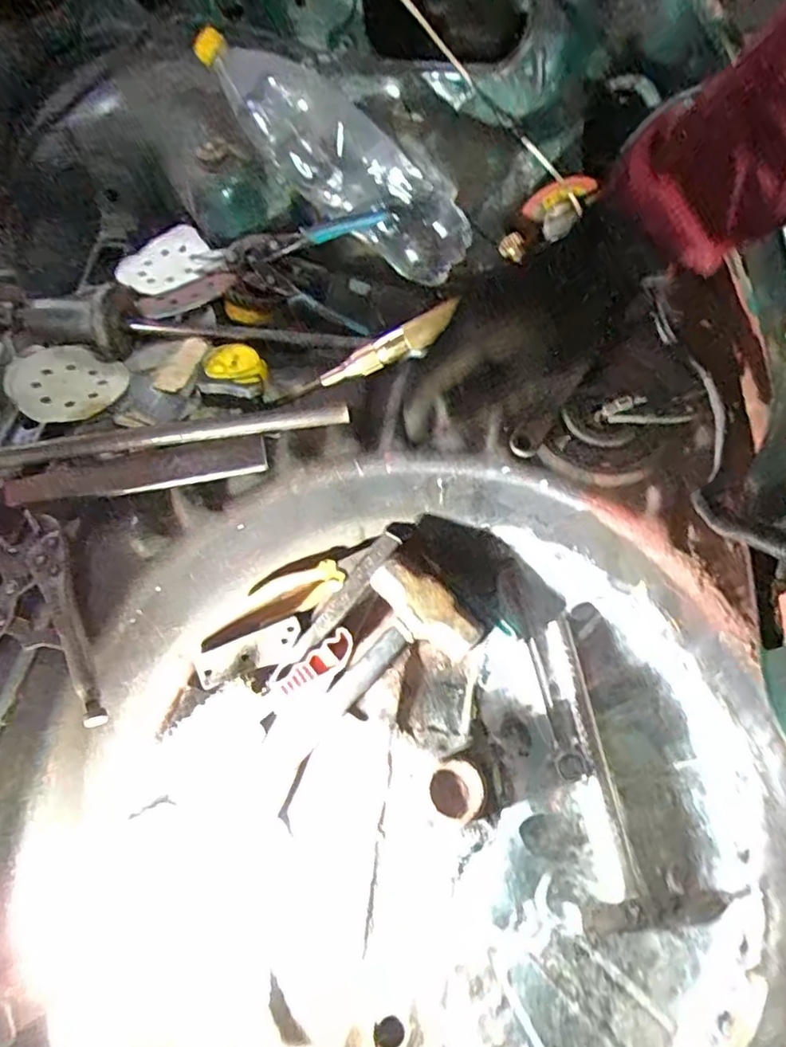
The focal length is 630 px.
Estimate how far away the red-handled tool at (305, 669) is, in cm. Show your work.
Edge pixels: (267, 695), (353, 639)
Real span parallel to the image plane ≈ 10.7 cm
Span in the image = sqrt((353 - 267)^2 + (695 - 639)^2) = 103 px
Depth = focal length * real span / span in the image = 630 * 10.7 / 103 = 65.4 cm
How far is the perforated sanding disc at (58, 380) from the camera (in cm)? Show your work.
Edge pixels: (3, 387), (130, 379)
Real span parallel to the image plane ≈ 13.8 cm
Span in the image = sqrt((130 - 3)^2 + (387 - 379)^2) = 127 px
Depth = focal length * real span / span in the image = 630 * 13.8 / 127 = 68.5 cm
